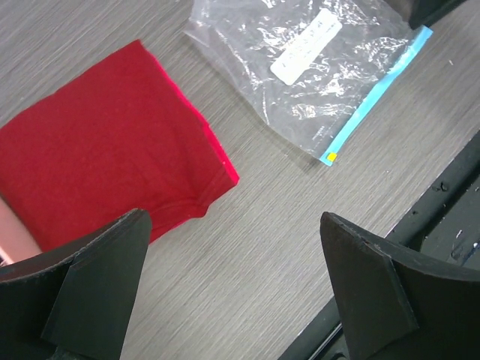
the white label aperture needed (cm): 4.1
depth reading for the red cloth (cm): 35.1
depth of the white label (cm): 41.6
